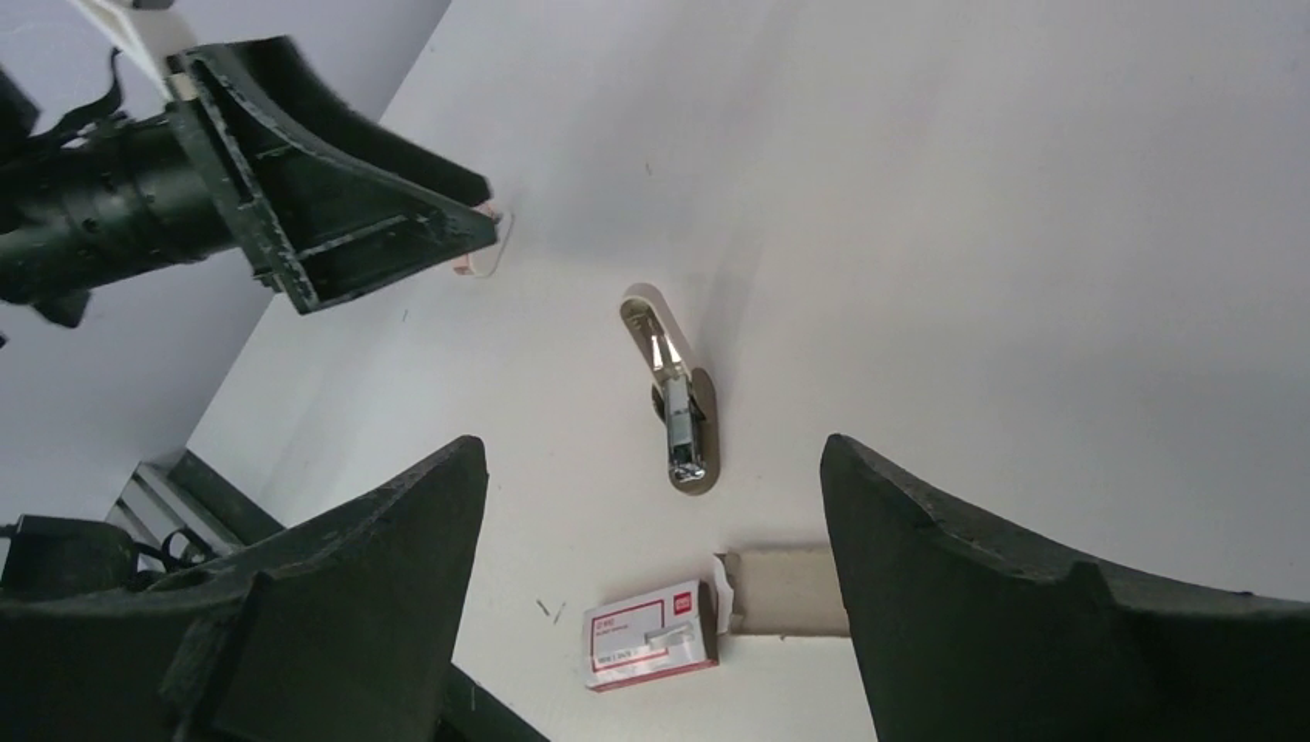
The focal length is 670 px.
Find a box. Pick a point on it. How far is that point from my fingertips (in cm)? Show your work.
Where the fingertips would meet: at (652, 448), depth ≈ 14.9 cm
Box: at (648, 634), depth ≈ 31.4 cm
Ahead = object depth - fingertip depth = 31.4 - 14.9 = 16.5 cm
Right of the fingertips ≈ -0.4 cm
Down from the fingertips ≈ 10.7 cm
Straight-line distance = sqrt(ahead^2 + right^2 + down^2) = sqrt(16.5^2 + (-0.4)^2 + 10.7^2) = 19.7 cm
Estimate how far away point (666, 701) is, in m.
0.313
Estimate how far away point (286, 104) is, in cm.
31.2
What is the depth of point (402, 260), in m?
0.282
